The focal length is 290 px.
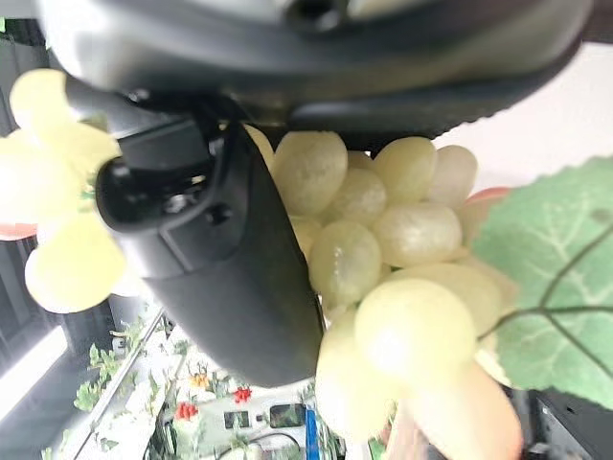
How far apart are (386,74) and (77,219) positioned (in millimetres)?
92

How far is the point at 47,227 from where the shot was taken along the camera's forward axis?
0.294ft

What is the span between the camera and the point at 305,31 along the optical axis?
4.2cm

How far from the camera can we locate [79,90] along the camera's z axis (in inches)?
2.21

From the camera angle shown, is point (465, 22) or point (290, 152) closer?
point (465, 22)

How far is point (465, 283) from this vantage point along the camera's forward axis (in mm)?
72

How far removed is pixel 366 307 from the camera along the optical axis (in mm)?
68

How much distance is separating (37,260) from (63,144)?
0.034 m

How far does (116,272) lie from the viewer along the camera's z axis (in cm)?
8.9

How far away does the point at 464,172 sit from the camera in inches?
3.80

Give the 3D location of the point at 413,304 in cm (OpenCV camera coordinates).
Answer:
(2.3, 1.4, 6.1)

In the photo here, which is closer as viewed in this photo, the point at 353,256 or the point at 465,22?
the point at 465,22

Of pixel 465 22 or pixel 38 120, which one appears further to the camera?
pixel 38 120

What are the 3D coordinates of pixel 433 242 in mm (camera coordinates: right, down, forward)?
(34, 1, 78)

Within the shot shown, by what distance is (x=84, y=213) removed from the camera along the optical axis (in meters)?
0.086

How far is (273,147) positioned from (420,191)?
47 mm

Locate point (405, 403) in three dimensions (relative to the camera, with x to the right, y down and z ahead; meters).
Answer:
(0.025, 0.041, 0.071)

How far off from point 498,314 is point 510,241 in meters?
0.020

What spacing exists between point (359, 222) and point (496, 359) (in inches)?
2.10

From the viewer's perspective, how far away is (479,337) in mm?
77

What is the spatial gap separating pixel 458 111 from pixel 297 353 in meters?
0.072
